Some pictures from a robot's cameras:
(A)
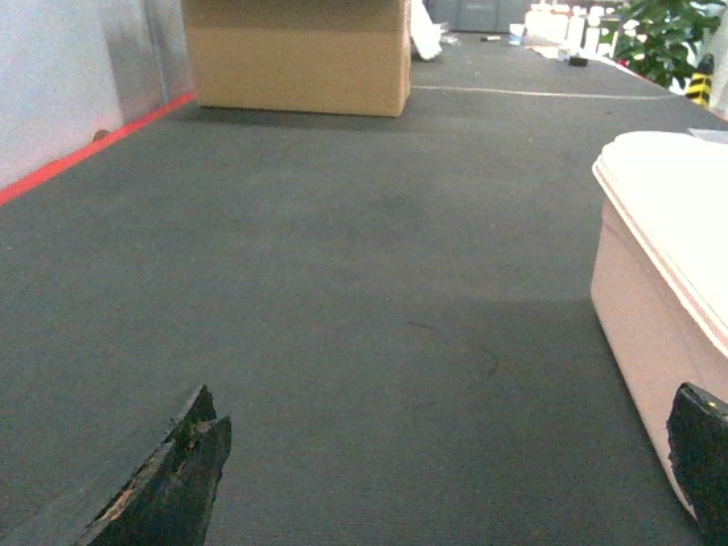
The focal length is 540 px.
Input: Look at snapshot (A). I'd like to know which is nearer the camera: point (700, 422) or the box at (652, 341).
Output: Point (700, 422).
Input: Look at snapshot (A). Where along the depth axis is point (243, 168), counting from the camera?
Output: 34.4 inches.
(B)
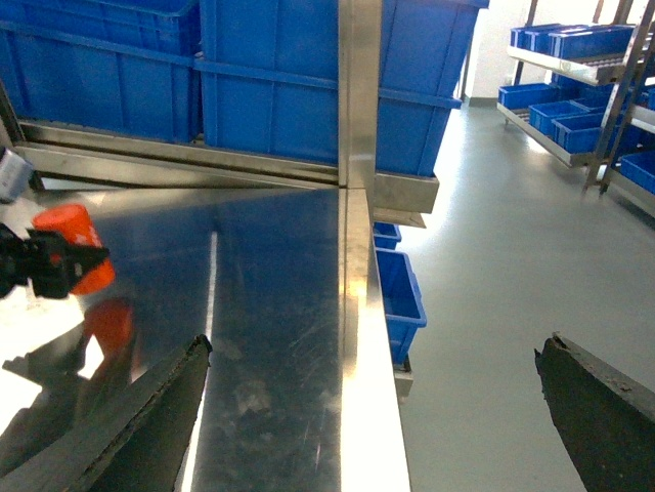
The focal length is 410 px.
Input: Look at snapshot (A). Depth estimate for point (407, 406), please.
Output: 15.6 inches.
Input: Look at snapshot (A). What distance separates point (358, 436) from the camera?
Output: 14.6 inches.
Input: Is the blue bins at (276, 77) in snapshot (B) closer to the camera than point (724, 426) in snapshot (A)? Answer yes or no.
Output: No.
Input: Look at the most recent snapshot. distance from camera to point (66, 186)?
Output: 31.0 inches.
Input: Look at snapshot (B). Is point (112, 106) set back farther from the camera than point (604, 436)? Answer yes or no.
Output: Yes.
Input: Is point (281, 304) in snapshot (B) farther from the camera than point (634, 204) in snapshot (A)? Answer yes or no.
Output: Yes.
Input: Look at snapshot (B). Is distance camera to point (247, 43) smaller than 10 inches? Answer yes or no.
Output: No.
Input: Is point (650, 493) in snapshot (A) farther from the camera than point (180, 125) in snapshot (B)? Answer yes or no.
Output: No.
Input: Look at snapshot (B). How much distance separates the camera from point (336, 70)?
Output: 27.8 inches.
